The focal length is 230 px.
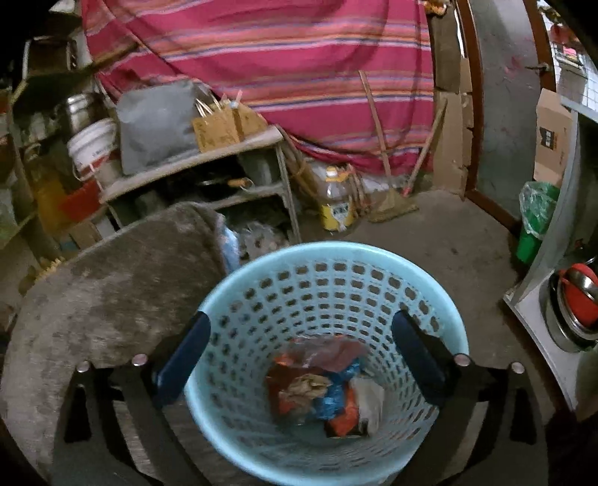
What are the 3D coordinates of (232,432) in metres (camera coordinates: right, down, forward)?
(-0.054, 0.147, 0.130)

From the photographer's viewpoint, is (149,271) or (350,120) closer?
(149,271)

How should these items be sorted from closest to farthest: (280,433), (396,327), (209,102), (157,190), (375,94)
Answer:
(396,327) → (280,433) → (209,102) → (157,190) → (375,94)

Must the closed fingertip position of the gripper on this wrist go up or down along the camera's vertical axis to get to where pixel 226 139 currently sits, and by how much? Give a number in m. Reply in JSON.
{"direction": "up", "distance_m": 0.396}

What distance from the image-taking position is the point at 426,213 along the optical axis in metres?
1.182

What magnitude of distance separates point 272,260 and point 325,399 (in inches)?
7.60

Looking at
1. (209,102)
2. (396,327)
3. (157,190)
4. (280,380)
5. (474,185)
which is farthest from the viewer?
(474,185)

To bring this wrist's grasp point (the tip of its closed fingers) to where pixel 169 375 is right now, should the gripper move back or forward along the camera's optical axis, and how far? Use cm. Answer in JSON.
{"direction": "back", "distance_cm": 6.7}

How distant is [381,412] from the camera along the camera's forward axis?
0.843 ft

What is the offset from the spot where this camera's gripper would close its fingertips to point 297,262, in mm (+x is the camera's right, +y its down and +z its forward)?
(-5, -16, 147)

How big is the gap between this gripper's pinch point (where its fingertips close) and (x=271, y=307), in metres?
0.170

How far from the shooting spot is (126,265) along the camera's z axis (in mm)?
327

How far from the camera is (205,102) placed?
71.2 cm

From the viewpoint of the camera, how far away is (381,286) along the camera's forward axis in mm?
262

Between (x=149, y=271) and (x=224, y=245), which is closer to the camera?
(x=149, y=271)

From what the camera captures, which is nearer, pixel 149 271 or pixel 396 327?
pixel 396 327

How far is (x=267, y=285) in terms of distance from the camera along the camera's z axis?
10.76 inches

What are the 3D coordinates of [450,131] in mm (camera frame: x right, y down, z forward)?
(963, -732, 1108)

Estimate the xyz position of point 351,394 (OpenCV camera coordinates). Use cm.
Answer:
(7.0, 20.6, 26.4)

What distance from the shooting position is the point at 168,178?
2.783 feet

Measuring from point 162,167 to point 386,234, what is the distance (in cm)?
104.9

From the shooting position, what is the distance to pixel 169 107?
0.625m

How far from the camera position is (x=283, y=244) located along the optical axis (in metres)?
1.070

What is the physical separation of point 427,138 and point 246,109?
1091mm

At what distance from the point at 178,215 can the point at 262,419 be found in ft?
1.332

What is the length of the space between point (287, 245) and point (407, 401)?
0.916 meters

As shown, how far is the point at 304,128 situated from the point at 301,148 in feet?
0.372
